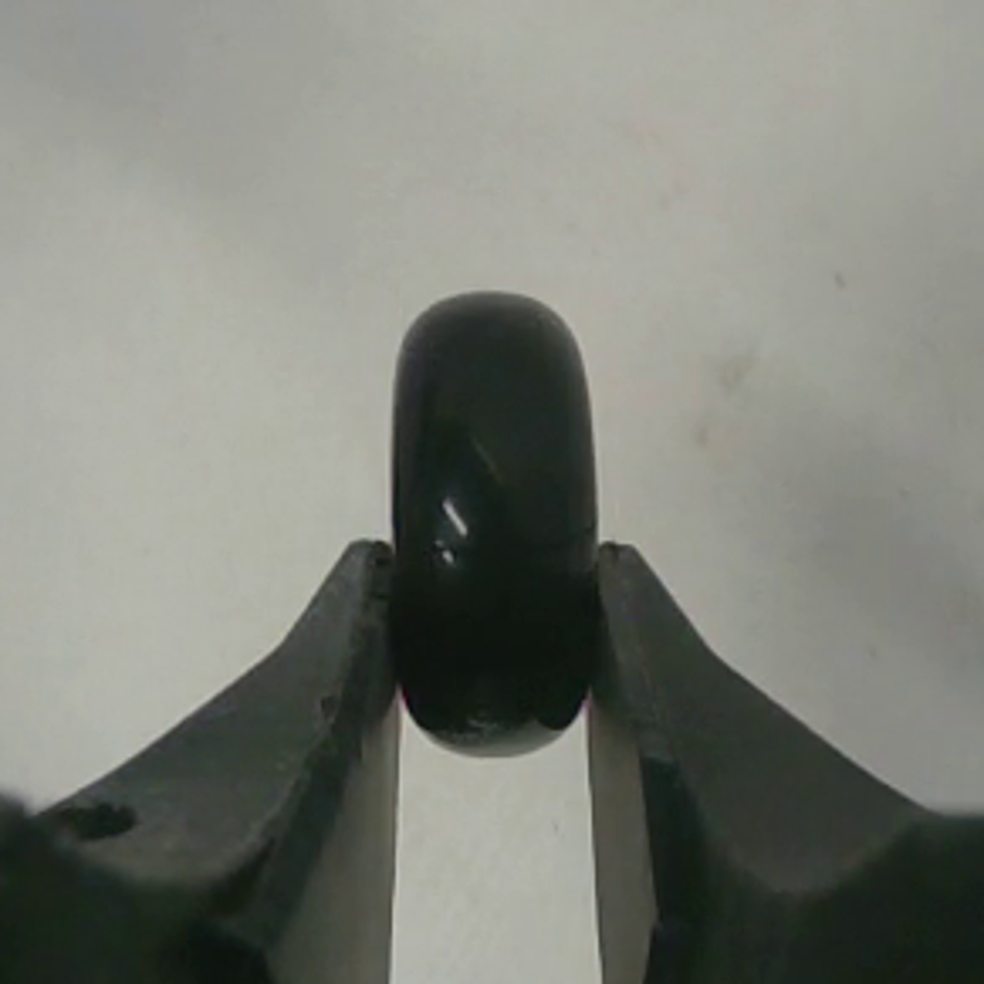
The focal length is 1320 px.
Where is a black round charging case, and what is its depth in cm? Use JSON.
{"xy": [498, 515], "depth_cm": 12.3}
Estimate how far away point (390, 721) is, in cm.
12.1
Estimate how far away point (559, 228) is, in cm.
29.3
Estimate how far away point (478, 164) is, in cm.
30.7
